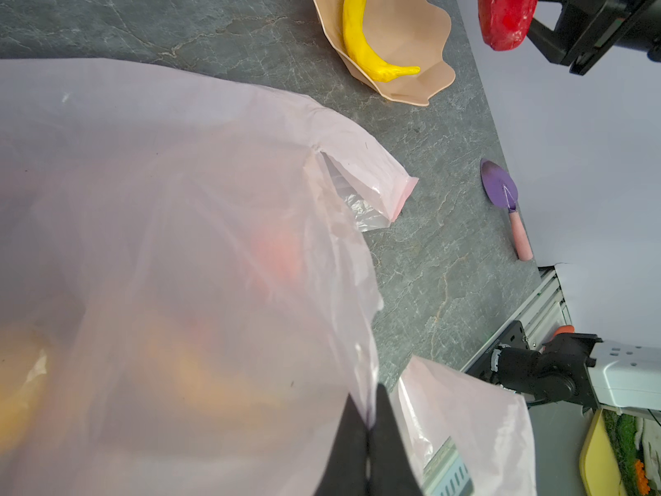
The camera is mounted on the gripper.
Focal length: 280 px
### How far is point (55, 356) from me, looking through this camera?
0.209 metres

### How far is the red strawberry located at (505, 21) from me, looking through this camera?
0.216 metres

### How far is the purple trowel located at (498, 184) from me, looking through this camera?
0.513 metres

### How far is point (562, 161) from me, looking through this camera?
0.521 metres

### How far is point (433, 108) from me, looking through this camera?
0.472 metres

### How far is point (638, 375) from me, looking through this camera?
0.266 metres

